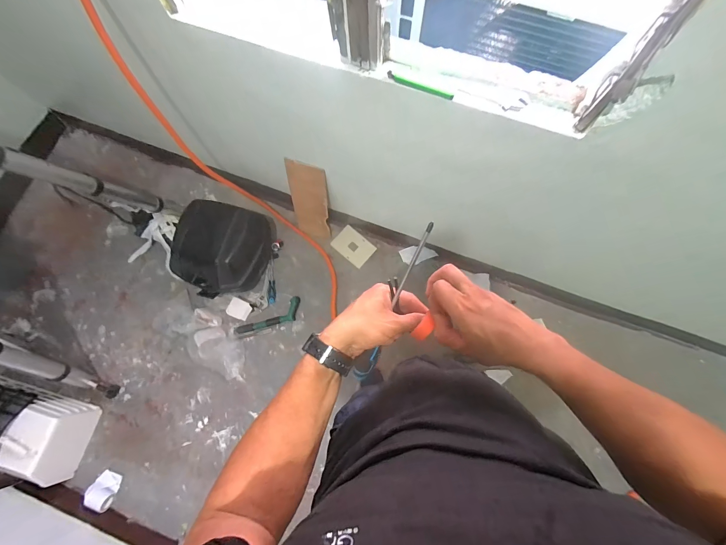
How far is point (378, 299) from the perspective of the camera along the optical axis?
39.8 cm

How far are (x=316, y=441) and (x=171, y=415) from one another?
138.6cm

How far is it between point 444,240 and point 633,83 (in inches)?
37.62

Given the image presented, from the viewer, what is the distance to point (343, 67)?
0.72m

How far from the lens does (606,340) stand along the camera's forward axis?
61.02 inches

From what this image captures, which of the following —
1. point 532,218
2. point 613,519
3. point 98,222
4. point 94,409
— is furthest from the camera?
point 98,222

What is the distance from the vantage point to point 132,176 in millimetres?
1813

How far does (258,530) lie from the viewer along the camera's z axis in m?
0.31

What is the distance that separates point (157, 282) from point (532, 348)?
5.823 ft

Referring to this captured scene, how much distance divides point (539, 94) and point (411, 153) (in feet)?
1.65

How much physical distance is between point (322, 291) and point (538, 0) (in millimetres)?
1239

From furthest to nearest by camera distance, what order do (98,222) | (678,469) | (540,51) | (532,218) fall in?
(98,222)
(532,218)
(540,51)
(678,469)

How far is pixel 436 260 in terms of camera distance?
61.28 inches

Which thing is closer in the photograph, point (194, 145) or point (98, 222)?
point (194, 145)

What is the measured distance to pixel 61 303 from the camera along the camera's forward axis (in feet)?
5.24

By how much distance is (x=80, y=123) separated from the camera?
1.84 metres

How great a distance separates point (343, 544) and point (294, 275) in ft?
4.63

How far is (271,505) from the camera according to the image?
0.33 m

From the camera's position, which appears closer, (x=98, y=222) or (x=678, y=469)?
(x=678, y=469)

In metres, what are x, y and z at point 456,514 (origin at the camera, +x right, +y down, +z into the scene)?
(0.061, 0.157, 0.203)

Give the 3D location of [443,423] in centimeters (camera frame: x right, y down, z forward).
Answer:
(8.2, 15.3, 31.6)

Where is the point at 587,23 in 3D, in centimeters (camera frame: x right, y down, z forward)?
(54.3, -60.2, 75.4)

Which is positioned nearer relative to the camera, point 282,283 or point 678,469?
point 678,469
